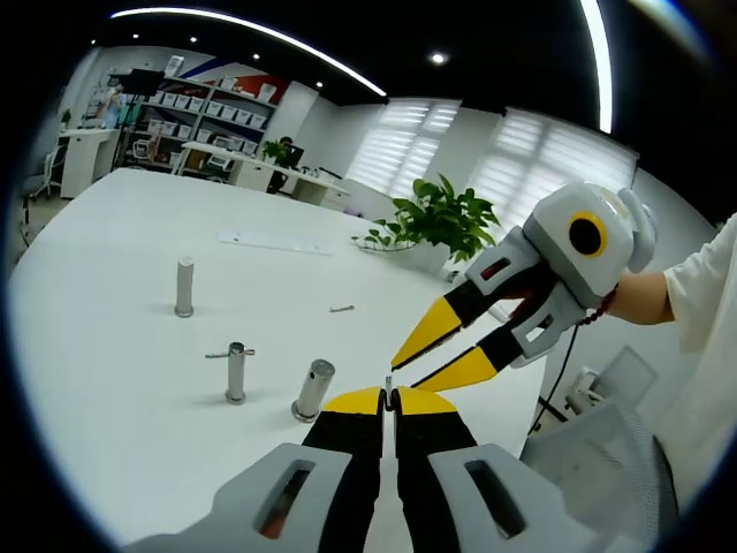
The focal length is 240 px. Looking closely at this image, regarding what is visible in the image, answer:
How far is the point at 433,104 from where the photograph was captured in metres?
3.04

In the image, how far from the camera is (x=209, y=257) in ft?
1.06

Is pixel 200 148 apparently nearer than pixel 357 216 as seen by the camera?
Yes

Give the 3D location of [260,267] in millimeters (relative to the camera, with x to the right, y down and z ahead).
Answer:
(-215, -22, 382)

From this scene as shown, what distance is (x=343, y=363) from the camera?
0.28 meters

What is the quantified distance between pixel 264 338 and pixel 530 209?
101.54 inches

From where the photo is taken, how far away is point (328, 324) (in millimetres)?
336

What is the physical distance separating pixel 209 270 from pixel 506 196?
2.67 m

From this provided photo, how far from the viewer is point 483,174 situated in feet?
8.08

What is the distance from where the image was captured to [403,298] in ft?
1.83

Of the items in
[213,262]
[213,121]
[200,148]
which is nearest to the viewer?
[213,262]

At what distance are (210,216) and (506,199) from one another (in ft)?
8.51

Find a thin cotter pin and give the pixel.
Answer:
(390, 381)

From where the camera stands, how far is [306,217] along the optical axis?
856 millimetres

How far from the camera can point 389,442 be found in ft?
0.65

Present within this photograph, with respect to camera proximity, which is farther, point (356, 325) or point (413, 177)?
point (413, 177)

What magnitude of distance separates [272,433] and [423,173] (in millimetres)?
3392

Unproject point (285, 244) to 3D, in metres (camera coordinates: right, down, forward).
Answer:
(-0.231, -0.083, 0.523)
